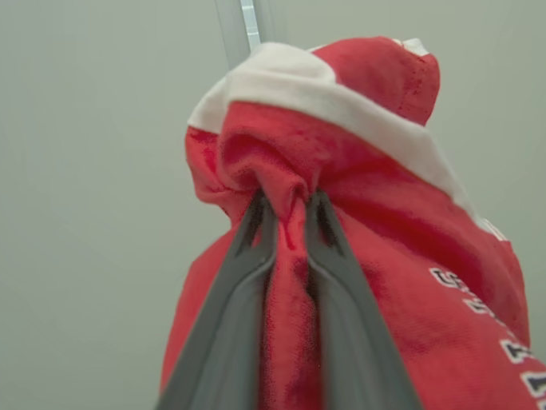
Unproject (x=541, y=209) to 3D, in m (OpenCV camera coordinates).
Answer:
(0.436, 0.008, 0.625)

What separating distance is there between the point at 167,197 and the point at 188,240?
0.062 meters

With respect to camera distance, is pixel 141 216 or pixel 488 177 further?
pixel 488 177

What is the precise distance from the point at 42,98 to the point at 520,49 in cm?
65.6

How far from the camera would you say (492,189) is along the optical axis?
59.5 centimetres

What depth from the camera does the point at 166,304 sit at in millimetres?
508

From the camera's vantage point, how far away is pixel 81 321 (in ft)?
1.591

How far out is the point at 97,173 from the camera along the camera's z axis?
1.515 ft

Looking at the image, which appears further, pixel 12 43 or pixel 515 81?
pixel 515 81

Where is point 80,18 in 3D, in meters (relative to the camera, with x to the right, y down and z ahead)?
(-0.219, -0.212, 0.427)

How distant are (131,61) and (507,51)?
1.729 ft

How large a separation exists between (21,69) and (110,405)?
42.2 centimetres

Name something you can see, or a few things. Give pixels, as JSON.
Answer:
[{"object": "white collar", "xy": [317, 92]}, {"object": "garment", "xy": [405, 288]}]

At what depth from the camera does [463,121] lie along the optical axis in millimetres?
561

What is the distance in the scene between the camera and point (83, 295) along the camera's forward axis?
48.1 centimetres

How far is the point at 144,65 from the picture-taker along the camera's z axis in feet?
1.485

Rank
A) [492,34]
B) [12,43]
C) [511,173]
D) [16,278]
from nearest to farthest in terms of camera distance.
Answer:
[12,43], [16,278], [492,34], [511,173]

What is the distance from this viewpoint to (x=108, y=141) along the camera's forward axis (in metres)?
0.459
